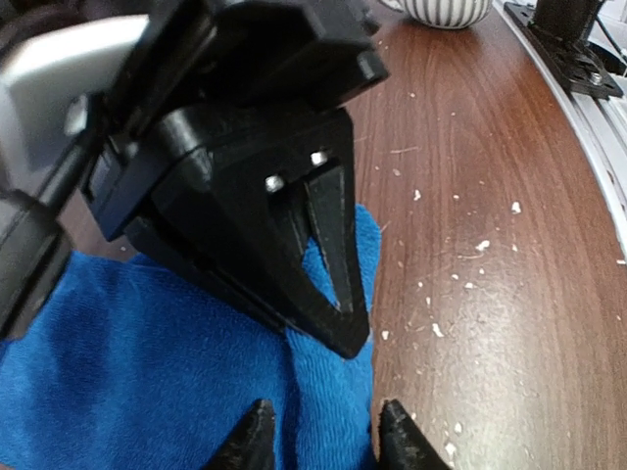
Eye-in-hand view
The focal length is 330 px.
The distance separating the blue towel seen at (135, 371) from the fingertips is 83 millimetres.
